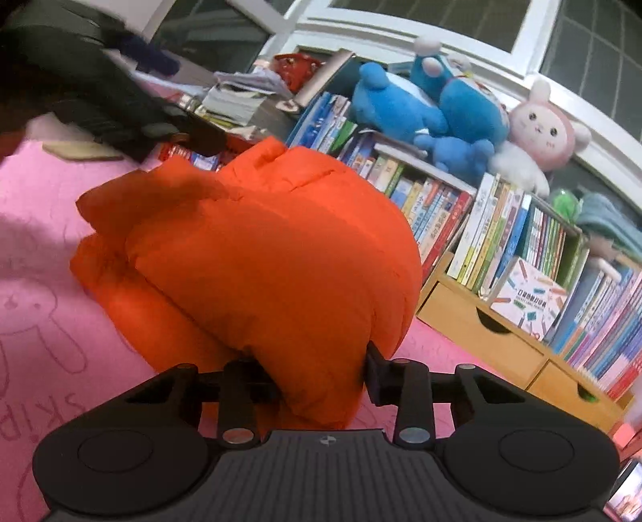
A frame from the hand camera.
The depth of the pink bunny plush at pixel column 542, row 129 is 42.1 centimetres.
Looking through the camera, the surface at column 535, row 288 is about 39.1 centimetres away.
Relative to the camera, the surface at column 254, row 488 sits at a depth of 4.1 centimetres.
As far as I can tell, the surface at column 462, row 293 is 44.5 centimetres from the camera.
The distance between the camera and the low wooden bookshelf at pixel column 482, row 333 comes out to 42.7 centimetres.
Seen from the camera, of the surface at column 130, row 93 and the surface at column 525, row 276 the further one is the surface at column 525, row 276.
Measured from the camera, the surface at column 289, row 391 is 10.2 centimetres away.
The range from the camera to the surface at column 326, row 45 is 69.6 centimetres.
